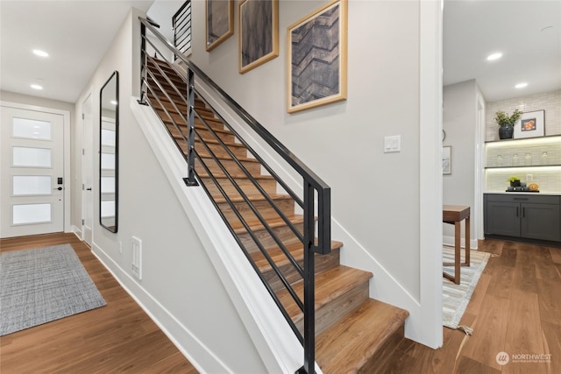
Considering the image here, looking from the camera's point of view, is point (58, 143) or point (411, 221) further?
point (58, 143)

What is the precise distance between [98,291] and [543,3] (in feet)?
16.0

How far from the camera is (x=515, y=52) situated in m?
3.17

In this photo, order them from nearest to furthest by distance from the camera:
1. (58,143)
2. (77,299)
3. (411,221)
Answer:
(411,221), (77,299), (58,143)

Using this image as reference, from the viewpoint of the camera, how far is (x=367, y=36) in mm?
1741

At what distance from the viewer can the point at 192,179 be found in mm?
1543

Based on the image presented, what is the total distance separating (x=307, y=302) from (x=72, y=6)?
10.7ft

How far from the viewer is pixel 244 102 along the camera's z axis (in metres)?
2.74

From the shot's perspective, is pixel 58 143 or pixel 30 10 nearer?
pixel 30 10

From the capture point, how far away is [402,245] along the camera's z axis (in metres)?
1.59

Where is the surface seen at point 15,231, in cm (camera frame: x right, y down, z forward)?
(-467, 79, 446)

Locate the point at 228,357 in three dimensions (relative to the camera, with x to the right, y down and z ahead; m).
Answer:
(-0.25, 0.81, 1.20)

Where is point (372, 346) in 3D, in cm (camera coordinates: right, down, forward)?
(43, 75, 119)

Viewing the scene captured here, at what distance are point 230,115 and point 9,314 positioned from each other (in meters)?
2.53

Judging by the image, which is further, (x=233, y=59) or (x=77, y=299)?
(x=233, y=59)

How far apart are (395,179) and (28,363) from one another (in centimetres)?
236

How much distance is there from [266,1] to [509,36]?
272cm

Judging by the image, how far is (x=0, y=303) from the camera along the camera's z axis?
6.73ft

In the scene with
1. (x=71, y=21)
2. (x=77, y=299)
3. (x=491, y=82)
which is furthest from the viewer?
(x=491, y=82)

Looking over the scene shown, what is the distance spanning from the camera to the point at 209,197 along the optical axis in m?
1.45

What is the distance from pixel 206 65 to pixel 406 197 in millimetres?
3009

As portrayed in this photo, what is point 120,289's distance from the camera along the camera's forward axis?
7.73ft

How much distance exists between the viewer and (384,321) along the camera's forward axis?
1.42 metres
